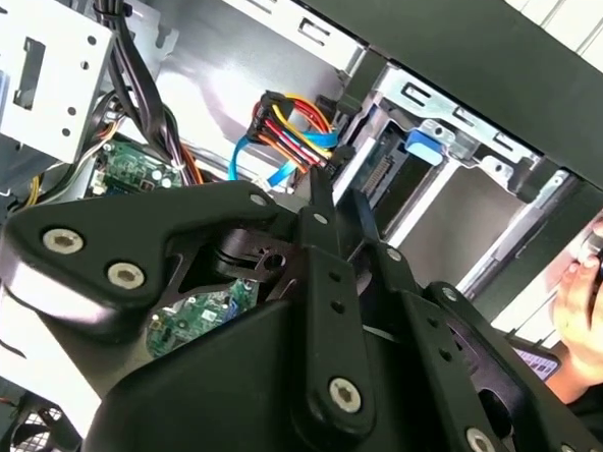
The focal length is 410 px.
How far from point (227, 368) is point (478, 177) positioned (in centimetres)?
24.0

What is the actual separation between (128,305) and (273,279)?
5.4 cm

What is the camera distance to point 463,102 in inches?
6.31

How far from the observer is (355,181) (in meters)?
0.203

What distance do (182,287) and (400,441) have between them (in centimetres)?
6.3

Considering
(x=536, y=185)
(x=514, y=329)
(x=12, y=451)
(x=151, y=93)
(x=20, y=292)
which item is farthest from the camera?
(x=514, y=329)

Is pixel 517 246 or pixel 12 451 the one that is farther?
pixel 12 451

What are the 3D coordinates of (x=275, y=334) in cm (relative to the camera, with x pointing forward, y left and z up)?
(8.1, 0.5, -2.2)

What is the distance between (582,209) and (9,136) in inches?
9.95

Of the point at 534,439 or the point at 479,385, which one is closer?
the point at 534,439

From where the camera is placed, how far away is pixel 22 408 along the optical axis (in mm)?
336

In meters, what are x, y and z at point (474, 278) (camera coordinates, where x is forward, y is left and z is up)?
(0.205, -0.088, -0.027)

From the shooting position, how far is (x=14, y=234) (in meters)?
0.067

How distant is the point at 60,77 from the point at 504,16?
171 millimetres

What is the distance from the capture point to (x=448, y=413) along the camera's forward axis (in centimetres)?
7.2

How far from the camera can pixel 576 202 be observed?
179mm

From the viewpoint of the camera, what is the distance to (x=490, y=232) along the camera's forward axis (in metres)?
0.231

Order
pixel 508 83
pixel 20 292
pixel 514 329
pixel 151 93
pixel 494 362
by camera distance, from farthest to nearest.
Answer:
pixel 514 329, pixel 151 93, pixel 508 83, pixel 494 362, pixel 20 292

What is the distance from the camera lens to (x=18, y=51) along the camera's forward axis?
6.09 inches

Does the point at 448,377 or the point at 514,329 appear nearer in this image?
the point at 448,377

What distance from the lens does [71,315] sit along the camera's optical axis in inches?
2.66

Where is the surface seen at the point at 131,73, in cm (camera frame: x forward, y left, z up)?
(19.3, 8.1, 7.3)

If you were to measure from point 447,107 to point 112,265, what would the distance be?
0.459ft
